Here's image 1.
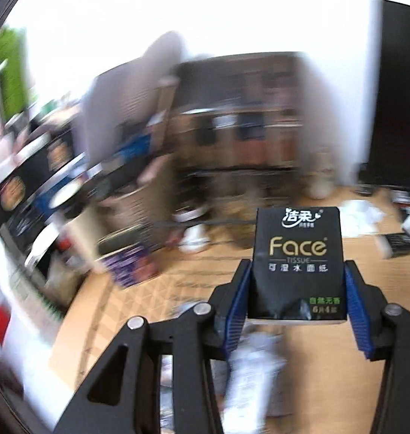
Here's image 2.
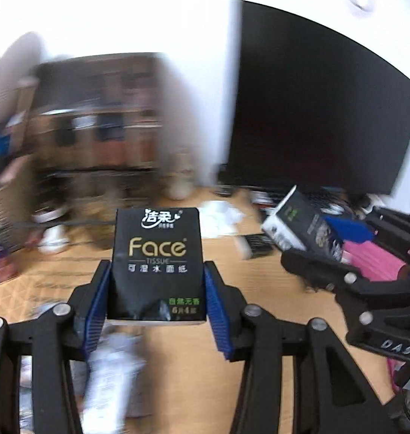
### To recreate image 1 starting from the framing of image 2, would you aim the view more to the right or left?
Left.

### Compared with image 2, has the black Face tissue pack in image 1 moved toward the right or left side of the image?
Right.

